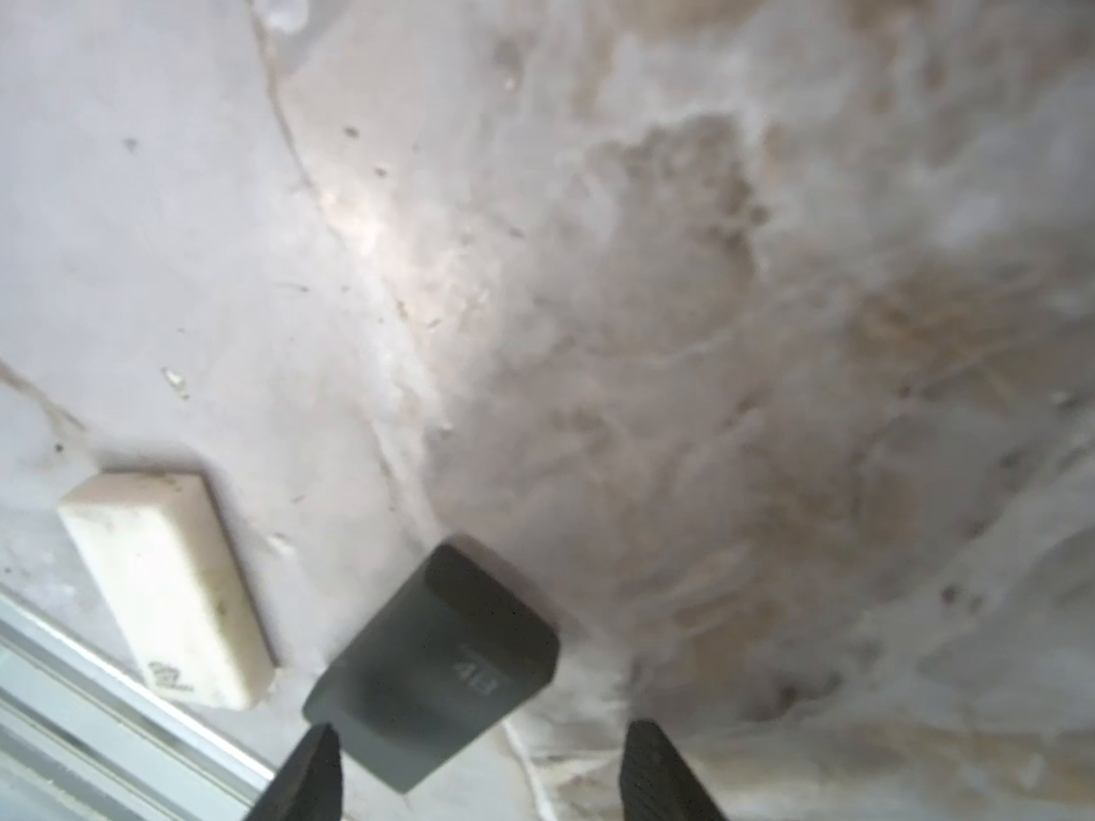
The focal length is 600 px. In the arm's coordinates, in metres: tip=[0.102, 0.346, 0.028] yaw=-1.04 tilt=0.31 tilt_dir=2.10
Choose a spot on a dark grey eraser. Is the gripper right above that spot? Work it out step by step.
Dark grey eraser: at (434, 671)
Spot straight below the gripper: (495, 735)
Offset right in the picture ~ -0.011 m
Offset up in the picture ~ 0.011 m
Picture right, in the arm's axes = (cos(yaw), sin(yaw)) = (cos(-1.04), sin(-1.04)) = (0.506, -0.862)
Picture up, in the arm's axes = (-sin(yaw), cos(yaw)) = (0.862, 0.506)
Move = offset right * picture right + offset up * picture up = -0.011 * (0.506, -0.862) + 0.011 * (0.862, 0.506) = (0.004, 0.015) m
New position = tip + move = (0.102, 0.346) + (0.004, 0.015) = (0.106, 0.361) m
Distance to move = sqrt(0.004**2 + 0.015**2) = 0.016 m
Lined up (within 0.02 m)? 0.016 < 0.02, so yes
